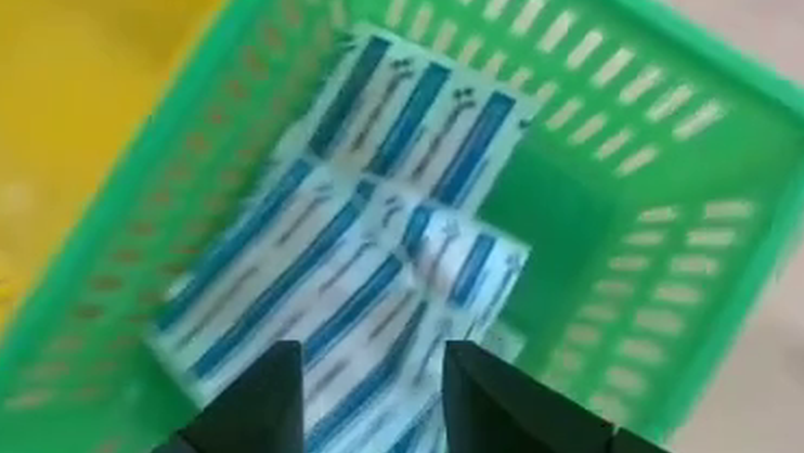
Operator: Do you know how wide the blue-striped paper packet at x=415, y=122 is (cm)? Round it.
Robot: roughly 3 centimeters
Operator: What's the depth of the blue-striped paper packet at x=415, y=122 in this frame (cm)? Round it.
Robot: roughly 18 centimeters
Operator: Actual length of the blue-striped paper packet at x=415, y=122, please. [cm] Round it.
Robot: roughly 5 centimeters
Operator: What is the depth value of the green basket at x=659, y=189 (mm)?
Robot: roughly 173 millimeters
